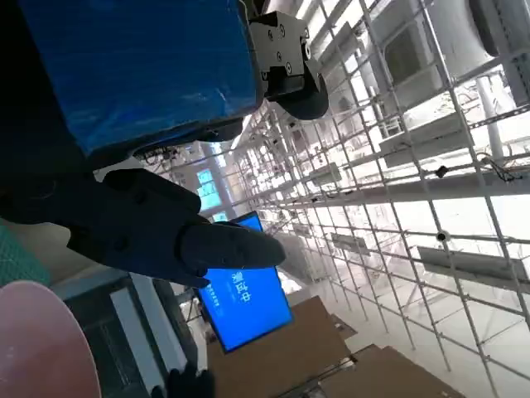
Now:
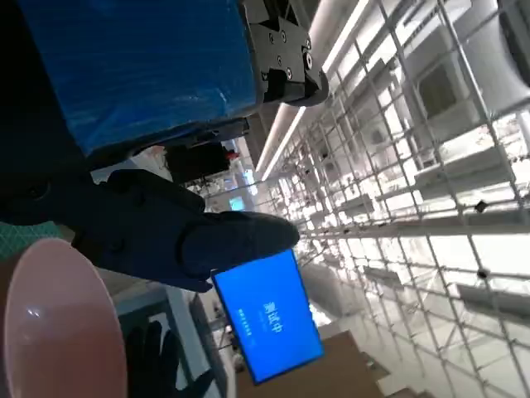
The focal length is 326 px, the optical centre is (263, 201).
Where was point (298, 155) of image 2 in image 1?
[265, 124]
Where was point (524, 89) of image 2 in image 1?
[484, 55]
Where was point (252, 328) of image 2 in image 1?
[220, 299]
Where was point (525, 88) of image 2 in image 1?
[485, 54]
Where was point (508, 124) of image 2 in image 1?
[468, 91]
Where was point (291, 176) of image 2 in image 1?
[259, 146]
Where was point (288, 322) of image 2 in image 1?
[257, 293]
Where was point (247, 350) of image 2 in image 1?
[216, 321]
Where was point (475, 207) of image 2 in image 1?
[436, 173]
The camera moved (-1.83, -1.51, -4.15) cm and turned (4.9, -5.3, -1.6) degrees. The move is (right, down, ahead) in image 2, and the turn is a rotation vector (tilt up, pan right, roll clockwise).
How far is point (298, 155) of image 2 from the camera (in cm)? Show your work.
Match in image 1: (265, 124)
Lens distortion: small
Without the rotation = (265, 124) rotated by (-4.9, 5.3, 1.6) degrees = (297, 153)
Disparity in y = 153 - 155 = -2 px, too small to triangulate
Depth: about 599.5 cm
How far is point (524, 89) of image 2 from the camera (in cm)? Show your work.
Match in image 1: (484, 55)
Lens distortion: small
Without the rotation = (484, 55) rotated by (-4.9, 5.3, 1.6) degrees = (526, 85)
Disparity in y = 85 - 89 = -4 px, too small to triangulate
Depth: about 220.1 cm
